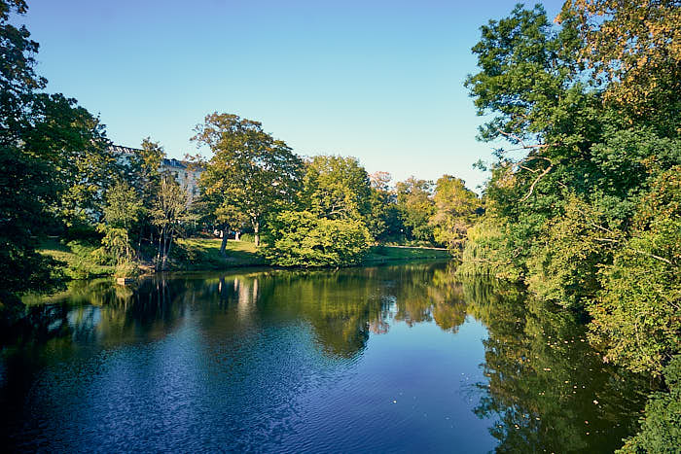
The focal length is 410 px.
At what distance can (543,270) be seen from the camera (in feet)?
76.2

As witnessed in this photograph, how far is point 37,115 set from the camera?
63.2 feet

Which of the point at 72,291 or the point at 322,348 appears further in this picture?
the point at 72,291

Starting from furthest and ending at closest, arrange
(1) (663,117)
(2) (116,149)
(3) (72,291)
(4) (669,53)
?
(2) (116,149)
(3) (72,291)
(1) (663,117)
(4) (669,53)

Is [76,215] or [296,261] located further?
[296,261]

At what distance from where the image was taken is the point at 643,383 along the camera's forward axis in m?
12.3

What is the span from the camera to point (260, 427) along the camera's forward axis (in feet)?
31.3

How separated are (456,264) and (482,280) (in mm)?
17509

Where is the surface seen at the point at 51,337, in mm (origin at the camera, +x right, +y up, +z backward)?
(-11500, -4407, -16109)

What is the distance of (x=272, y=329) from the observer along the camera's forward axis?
18422mm

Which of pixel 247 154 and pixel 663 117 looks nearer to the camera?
pixel 663 117

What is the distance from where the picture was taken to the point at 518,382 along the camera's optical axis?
12.7 meters

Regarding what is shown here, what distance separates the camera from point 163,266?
123 ft

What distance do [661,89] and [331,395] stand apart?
1346cm

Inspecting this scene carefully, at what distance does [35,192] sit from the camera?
12867 mm

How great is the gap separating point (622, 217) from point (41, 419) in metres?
18.1

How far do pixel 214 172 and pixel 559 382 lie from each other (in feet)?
123

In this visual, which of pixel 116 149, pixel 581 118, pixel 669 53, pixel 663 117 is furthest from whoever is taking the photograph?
pixel 116 149

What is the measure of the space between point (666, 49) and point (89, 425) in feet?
58.2

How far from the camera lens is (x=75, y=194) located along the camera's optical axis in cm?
3622

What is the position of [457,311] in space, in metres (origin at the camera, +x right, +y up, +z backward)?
(7.03, -5.07, -24.30)

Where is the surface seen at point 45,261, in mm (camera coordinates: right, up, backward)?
(-10771, -1242, -14789)

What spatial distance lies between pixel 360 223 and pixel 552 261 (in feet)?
112
